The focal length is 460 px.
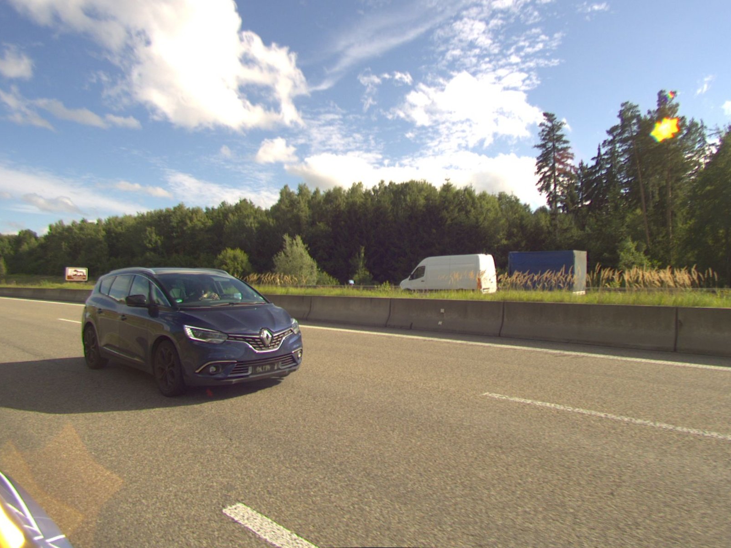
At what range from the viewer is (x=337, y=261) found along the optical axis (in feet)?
253

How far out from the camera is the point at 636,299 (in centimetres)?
911

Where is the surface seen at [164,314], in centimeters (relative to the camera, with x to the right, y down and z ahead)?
(-329, 65, 760)

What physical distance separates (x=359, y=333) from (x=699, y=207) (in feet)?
172

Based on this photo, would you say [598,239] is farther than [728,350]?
Yes

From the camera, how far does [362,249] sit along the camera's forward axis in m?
74.1

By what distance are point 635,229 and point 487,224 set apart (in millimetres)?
19505

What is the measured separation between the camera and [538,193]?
65.8 metres

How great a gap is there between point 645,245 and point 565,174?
1388cm

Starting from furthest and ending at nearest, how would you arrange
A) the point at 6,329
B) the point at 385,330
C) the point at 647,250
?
1. the point at 647,250
2. the point at 6,329
3. the point at 385,330

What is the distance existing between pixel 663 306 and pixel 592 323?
1333mm

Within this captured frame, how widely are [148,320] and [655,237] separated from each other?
67.7 m

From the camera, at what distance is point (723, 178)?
46.1 m

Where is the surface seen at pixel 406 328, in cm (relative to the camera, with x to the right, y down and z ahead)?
(113, 146, 1245)

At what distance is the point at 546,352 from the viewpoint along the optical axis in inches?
339

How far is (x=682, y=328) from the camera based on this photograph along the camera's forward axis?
8268 millimetres

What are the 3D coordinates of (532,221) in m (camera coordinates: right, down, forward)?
(24.98, -7.55, 67.13)

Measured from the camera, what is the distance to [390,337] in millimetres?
11024

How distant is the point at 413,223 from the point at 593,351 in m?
61.0

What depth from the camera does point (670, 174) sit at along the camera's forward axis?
58.7 metres

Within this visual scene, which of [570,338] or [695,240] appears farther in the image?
[695,240]

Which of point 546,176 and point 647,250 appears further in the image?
point 546,176

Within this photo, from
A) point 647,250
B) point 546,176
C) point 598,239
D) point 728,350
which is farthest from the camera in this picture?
point 598,239
